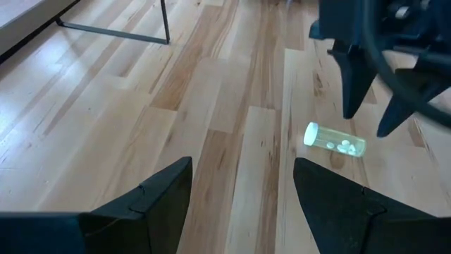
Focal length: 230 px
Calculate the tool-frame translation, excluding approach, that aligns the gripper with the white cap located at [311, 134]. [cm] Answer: Aligning the claw with the white cap located at [311, 134] in the gripper's own frame takes 8.4 cm to the right and 3.8 cm down.
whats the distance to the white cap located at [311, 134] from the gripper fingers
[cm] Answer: The distance from the fingertips to the white cap located at [311, 134] is 17.1 cm.
